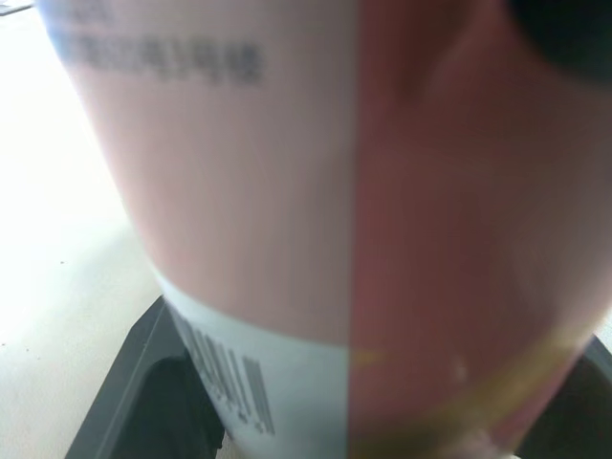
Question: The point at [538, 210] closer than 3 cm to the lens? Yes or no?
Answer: No

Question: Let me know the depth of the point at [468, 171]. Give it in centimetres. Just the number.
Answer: 4.8

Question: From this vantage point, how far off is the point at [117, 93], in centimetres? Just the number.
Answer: 6.7

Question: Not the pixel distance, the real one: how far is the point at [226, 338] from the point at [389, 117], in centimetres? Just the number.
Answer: 4.4

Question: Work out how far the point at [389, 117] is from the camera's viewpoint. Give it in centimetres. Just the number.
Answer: 4.6

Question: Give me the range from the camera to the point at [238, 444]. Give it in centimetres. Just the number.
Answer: 7.1

